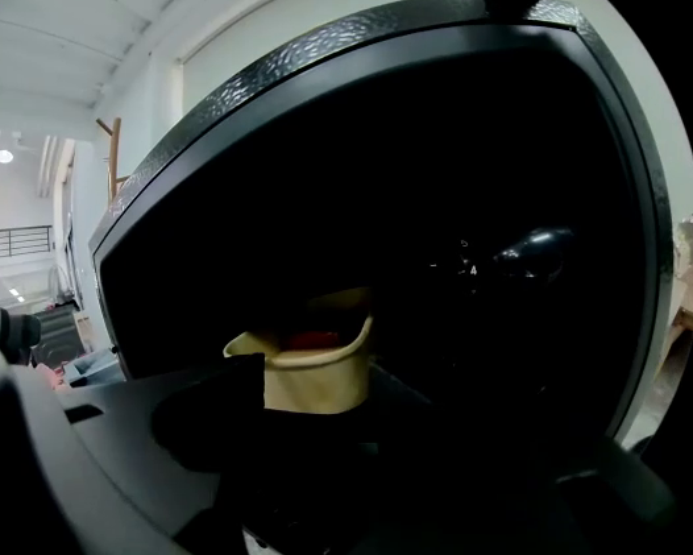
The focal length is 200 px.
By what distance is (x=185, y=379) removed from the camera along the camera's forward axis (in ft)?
0.171

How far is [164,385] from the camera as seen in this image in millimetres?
45

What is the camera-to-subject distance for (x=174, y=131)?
0.055 m

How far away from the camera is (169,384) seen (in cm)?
4.6

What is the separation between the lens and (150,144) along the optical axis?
0.576m

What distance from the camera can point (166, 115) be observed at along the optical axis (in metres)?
0.624
